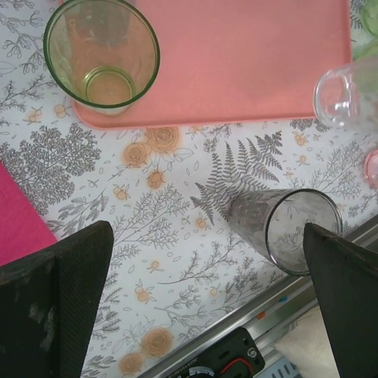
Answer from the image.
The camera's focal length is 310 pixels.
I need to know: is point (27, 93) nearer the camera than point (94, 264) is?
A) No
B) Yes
A) No
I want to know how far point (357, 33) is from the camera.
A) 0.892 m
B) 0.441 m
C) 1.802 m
B) 0.441 m
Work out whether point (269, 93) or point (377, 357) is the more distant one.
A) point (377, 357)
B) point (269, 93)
B) point (269, 93)
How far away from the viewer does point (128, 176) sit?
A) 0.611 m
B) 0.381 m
B) 0.381 m
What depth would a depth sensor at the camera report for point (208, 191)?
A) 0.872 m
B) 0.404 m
B) 0.404 m
